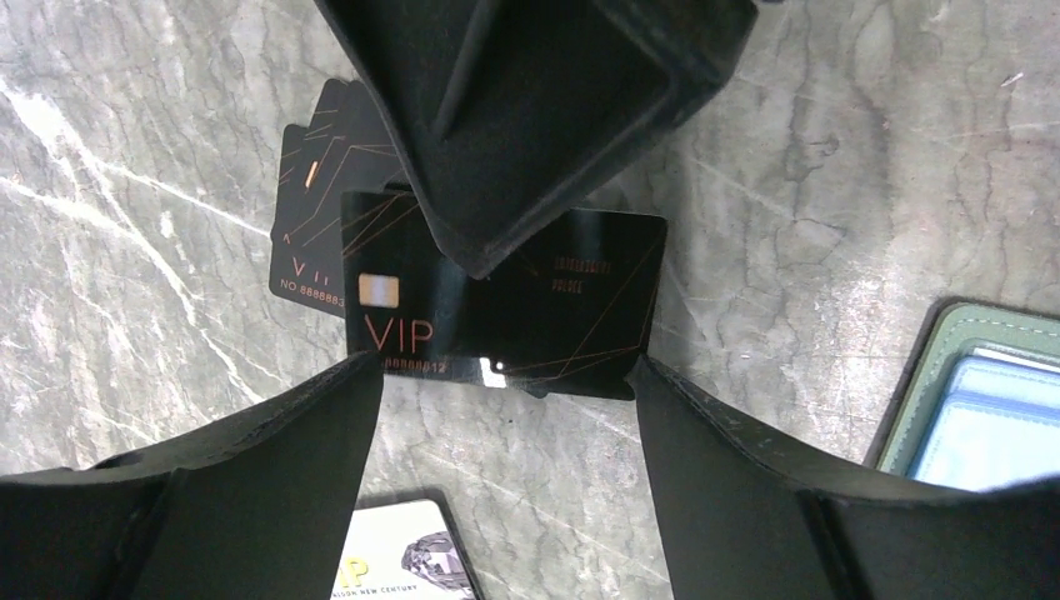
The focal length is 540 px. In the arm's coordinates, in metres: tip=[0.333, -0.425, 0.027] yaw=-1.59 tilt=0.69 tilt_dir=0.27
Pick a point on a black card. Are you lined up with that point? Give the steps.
Black card: pixel (539, 330)
Spot straight below the gripper: (506, 366)
Offset right in the picture ~ 0.009 m
Offset up in the picture ~ 0.011 m
Picture right, in the arm's axes = (cos(yaw), sin(yaw)) = (cos(-1.59), sin(-1.59)) = (-0.019, -1.000)
Picture up, in the arm's axes = (-sin(yaw), cos(yaw)) = (1.000, -0.019)
Move = offset right * picture right + offset up * picture up = 0.009 * (-0.019, -1.000) + 0.011 * (1.000, -0.019) = (0.011, -0.009) m
Target = tip + move = (0.333, -0.425) + (0.011, -0.009) = (0.344, -0.434) m
Distance to move = sqrt(0.011**2 + (-0.009)**2) = 0.014 m
Lined up (within 0.02 m)? 0.014 < 0.02, so yes
